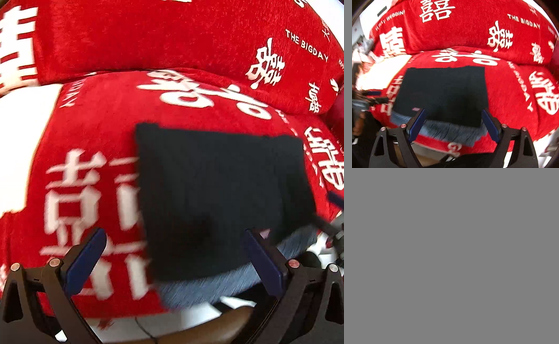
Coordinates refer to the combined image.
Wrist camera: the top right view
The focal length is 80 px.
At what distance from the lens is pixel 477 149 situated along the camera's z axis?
169 mm

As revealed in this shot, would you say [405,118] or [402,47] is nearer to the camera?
[405,118]

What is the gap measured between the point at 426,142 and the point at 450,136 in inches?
5.13

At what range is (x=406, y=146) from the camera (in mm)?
44

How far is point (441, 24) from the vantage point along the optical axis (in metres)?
0.360

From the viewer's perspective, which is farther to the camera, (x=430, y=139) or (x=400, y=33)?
(x=400, y=33)

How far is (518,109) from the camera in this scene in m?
0.190

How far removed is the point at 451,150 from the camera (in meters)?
0.185

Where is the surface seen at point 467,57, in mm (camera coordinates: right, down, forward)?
(71, -159, 385)

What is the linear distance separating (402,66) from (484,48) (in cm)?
53.3

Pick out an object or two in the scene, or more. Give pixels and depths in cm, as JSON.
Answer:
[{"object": "waistband", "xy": [450, 130], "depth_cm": 14.4}]

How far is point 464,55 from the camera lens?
1.320ft

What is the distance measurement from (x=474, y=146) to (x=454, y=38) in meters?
0.517

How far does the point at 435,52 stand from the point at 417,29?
22.4cm

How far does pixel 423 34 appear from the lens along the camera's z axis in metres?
0.407

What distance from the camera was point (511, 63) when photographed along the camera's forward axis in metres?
0.348

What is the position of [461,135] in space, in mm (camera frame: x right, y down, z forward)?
(15, 93, 137)

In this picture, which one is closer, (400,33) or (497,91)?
(497,91)
